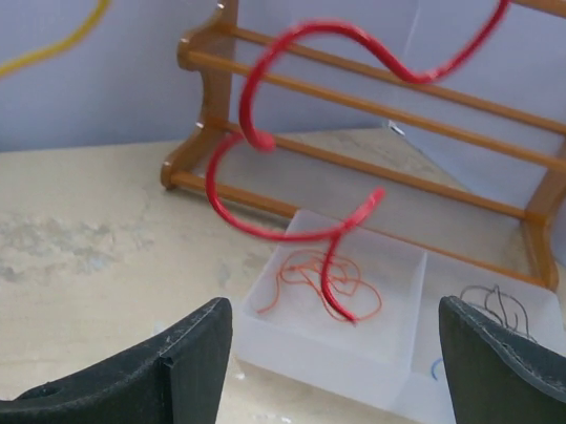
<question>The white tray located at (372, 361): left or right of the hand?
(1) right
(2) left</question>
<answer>(1)</answer>
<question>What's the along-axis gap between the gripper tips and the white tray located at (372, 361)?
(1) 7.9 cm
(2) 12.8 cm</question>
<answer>(1)</answer>
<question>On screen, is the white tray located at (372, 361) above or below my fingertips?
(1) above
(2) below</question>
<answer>(2)</answer>
